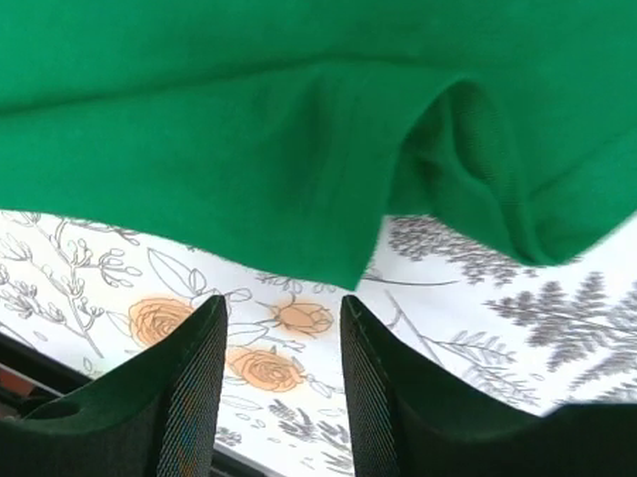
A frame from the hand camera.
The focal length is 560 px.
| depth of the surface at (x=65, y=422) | 6.4 cm |
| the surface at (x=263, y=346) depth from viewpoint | 21.4 cm |
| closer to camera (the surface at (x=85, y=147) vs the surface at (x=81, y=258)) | The surface at (x=85, y=147) |
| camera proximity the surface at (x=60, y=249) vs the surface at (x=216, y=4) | The surface at (x=216, y=4) |
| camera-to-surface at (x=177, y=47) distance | 13.5 cm |
